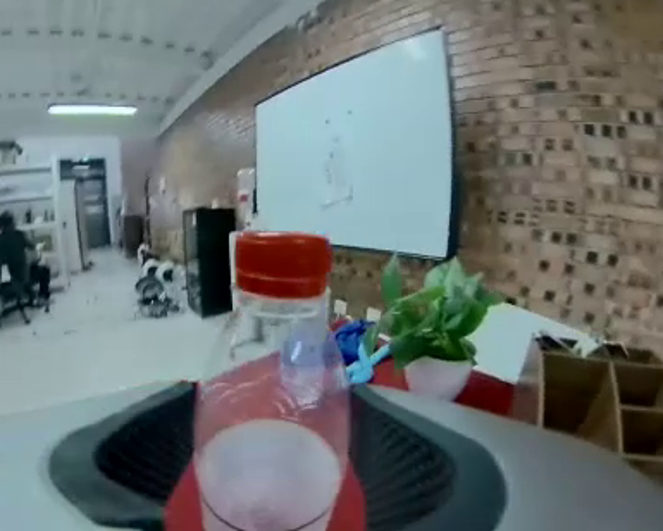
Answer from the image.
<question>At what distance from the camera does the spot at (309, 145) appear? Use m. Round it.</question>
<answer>1.30 meters</answer>
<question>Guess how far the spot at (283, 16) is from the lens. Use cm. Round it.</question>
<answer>157 centimeters</answer>
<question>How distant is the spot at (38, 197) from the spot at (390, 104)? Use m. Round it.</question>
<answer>4.57 meters</answer>
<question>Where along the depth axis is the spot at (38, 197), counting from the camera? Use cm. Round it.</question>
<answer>219 centimeters</answer>
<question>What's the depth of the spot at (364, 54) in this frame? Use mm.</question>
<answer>1005 millimeters</answer>
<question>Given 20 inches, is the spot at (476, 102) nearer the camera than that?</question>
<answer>no</answer>
